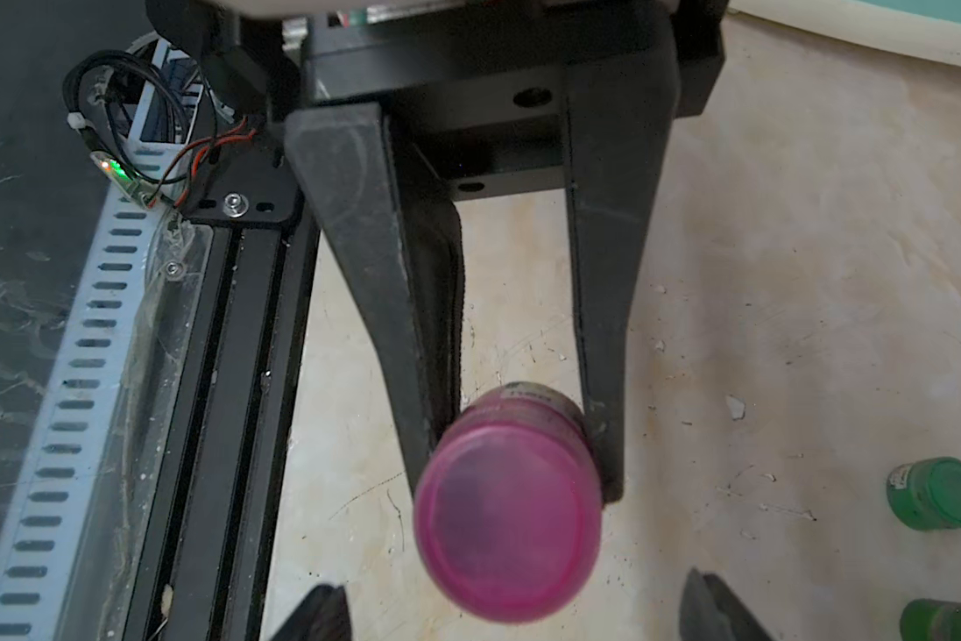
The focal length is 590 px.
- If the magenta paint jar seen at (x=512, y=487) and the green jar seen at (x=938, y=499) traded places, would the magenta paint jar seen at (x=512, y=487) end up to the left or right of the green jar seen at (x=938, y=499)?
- right
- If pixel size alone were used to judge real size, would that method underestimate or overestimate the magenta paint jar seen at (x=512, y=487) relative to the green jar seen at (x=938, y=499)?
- overestimate
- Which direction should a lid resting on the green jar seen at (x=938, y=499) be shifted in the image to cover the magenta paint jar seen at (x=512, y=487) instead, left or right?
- left
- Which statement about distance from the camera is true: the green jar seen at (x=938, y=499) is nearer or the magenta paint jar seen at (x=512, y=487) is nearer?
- the magenta paint jar is nearer
